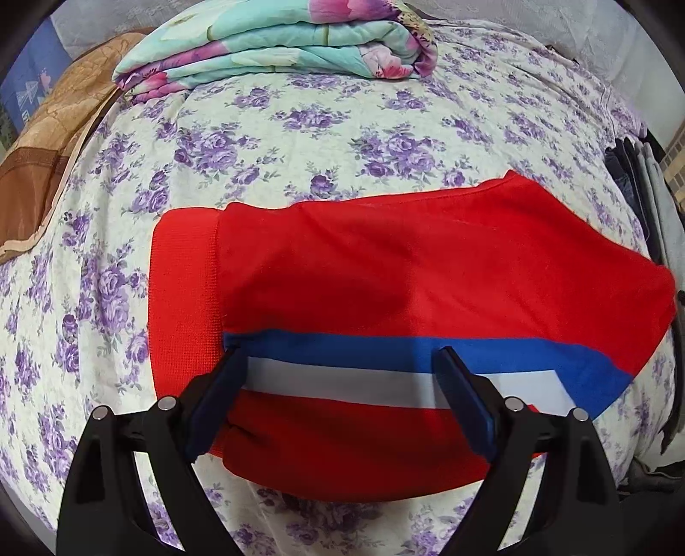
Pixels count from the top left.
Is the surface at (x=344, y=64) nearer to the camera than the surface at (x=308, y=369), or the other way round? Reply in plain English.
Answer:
The surface at (x=308, y=369) is closer.
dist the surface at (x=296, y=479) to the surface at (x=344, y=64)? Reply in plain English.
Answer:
~36.8 centimetres
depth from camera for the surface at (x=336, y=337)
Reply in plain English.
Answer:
Approximately 11.5 centimetres.
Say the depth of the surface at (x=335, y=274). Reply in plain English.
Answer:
The camera is 11.8 centimetres from the surface at (x=335, y=274).
